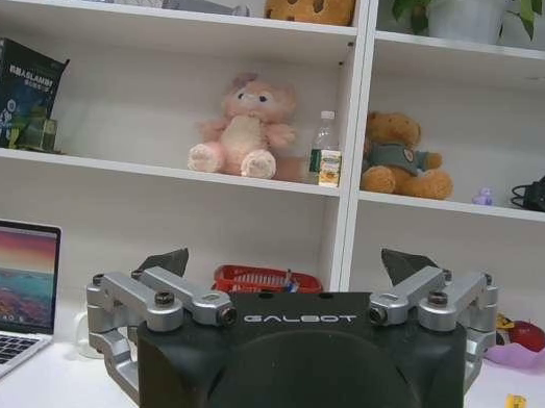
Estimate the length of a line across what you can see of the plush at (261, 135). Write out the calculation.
Actual span: about 19.5 cm
Edge pixels: (217, 120), (290, 145)
Apparent span = sqrt((290 - 217)^2 + (145 - 120)^2) = 77 px
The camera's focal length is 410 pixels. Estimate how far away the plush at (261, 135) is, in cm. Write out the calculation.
Distance = focal length * actual span / apparent span = 410 * 19.5 / 77 = 103.8 cm
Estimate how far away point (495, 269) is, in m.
1.064
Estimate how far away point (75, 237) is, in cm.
108.8
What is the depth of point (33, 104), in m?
1.042
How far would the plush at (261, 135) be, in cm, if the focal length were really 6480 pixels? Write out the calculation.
Distance = focal length * actual span / apparent span = 6480 * 19.5 / 77 = 1641.0 cm
